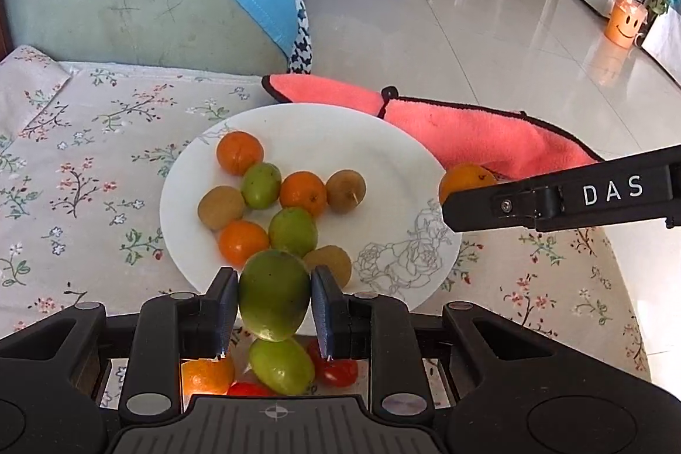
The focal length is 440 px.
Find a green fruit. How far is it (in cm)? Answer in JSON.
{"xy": [275, 281], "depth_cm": 13.9}
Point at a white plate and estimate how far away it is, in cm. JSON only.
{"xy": [402, 249], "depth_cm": 27.6}
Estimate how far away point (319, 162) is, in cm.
33.6
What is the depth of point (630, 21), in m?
1.598
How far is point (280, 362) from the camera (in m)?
0.200
